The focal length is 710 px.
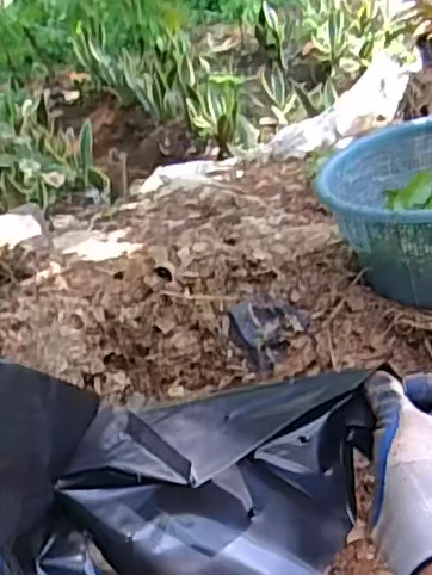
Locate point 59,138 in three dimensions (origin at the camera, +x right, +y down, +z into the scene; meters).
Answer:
(-0.535, -0.501, 2.676)

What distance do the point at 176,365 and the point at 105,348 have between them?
11.1 cm

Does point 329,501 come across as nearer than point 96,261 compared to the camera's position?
Yes

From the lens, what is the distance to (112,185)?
203.3 cm

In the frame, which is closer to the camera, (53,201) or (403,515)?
(403,515)

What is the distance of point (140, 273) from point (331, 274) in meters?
0.29

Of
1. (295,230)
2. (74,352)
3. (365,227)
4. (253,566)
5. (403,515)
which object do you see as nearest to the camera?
(403,515)

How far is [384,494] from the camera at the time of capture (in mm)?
413

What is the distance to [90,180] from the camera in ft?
8.29

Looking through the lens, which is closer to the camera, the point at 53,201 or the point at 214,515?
the point at 214,515

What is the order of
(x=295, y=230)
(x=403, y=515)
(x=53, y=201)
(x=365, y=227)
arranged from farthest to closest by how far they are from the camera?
(x=53, y=201) → (x=295, y=230) → (x=365, y=227) → (x=403, y=515)

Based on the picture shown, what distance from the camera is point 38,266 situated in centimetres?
161.9

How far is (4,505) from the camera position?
428 mm

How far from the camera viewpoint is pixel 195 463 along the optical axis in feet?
1.44

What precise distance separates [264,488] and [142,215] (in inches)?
56.25

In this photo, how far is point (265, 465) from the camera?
18.47 inches

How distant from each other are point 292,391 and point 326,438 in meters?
0.04

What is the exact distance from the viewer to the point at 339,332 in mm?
1030

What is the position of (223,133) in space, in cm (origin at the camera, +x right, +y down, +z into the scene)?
(3.5, -51.6, 255.8)

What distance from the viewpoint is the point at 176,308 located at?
105.7cm

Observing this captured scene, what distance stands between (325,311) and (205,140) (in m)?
1.74

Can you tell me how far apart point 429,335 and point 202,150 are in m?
1.85

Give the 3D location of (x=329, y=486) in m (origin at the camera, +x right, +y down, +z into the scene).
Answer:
(0.077, 0.135, 0.465)
